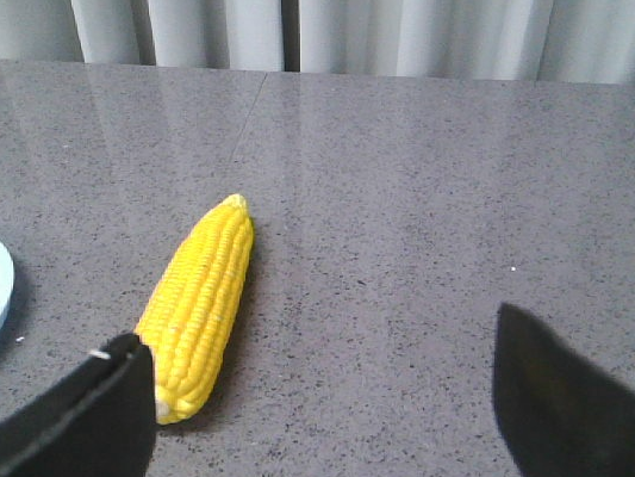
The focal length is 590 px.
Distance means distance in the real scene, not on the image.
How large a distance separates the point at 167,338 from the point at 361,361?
0.113 meters

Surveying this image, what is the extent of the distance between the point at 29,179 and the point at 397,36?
1.358 ft

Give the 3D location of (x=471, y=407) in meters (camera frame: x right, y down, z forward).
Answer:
(0.082, 0.089, 0.319)

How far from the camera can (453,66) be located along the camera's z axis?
68.7 cm

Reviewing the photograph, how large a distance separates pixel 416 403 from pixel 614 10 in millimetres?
527

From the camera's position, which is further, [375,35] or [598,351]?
[375,35]

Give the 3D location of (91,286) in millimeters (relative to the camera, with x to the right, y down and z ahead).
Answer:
(-149, 32, 390)

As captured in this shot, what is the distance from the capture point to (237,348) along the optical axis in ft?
1.146

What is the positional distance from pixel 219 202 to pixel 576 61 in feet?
1.507

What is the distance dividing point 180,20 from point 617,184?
0.491 metres

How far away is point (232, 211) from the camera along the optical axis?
393 millimetres

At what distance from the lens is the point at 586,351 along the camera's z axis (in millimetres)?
350

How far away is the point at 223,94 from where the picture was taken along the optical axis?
0.627m

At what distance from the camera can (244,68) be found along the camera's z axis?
2.292 feet

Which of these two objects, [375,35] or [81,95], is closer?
[81,95]

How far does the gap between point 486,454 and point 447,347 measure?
0.069 m

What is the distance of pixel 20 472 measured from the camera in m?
0.071

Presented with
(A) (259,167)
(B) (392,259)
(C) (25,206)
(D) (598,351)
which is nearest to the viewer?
(D) (598,351)

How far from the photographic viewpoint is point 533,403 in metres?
0.101

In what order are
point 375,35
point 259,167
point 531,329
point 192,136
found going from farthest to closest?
point 375,35
point 192,136
point 259,167
point 531,329

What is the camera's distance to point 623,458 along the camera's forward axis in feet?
0.244

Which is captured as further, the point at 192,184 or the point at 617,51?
the point at 617,51

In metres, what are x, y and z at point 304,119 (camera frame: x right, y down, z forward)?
(-0.013, -0.119, 0.584)
